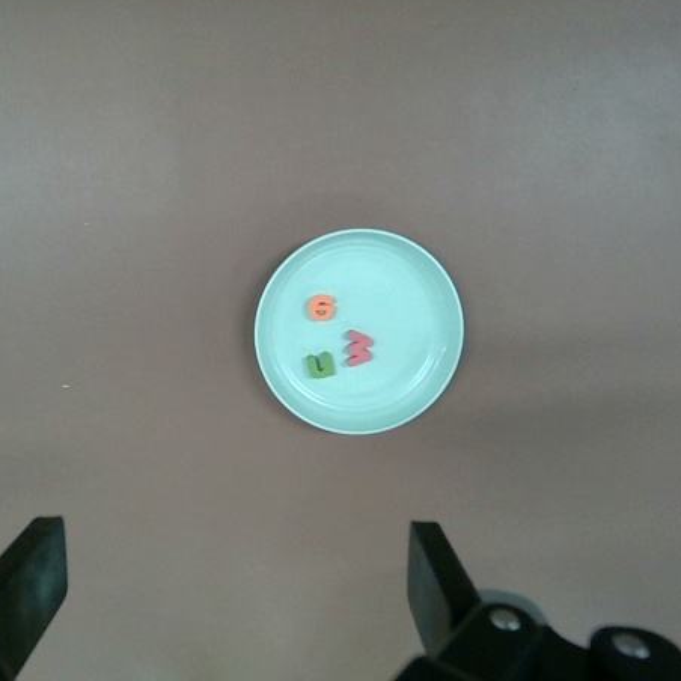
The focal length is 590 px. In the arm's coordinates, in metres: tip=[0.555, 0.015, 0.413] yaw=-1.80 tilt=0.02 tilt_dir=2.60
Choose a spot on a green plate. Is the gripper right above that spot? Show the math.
Green plate: pixel (398, 282)
Going straight down, the gripper lands at: (267, 329)
Gap right in the picture ≈ 0.127 m
Gap up in the picture ≈ 0.043 m
Picture right, in the arm's axes = (cos(yaw), sin(yaw)) = (cos(-1.80), sin(-1.80)) = (-0.227, -0.974)
Picture up, in the arm's axes = (-sin(yaw), cos(yaw)) = (0.974, -0.227)
Move = gap right × picture right + gap up × picture up = 0.127 × (-0.227, -0.974) + 0.043 × (0.974, -0.227) = (0.013, -0.133) m
New position = tip + move = (0.555, 0.015) + (0.013, -0.133) = (0.568, -0.118) m
Distance to move = √(0.013² + (-0.133)²) = 0.134 m
Lined up (within 0.02 m)? 0.134 ≥ 0.02, so no
